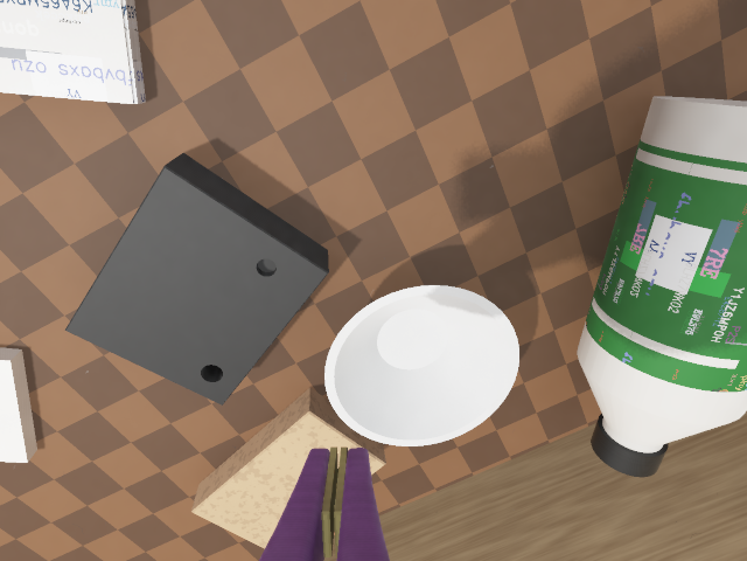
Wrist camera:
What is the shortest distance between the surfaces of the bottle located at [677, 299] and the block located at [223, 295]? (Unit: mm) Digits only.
111
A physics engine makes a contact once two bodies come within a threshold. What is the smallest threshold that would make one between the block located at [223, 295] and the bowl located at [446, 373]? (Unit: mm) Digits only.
18
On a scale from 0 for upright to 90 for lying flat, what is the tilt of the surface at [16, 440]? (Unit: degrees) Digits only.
89
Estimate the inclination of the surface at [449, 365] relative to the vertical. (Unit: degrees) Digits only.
41
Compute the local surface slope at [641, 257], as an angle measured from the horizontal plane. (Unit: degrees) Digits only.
77
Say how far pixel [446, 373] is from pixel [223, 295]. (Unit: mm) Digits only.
110
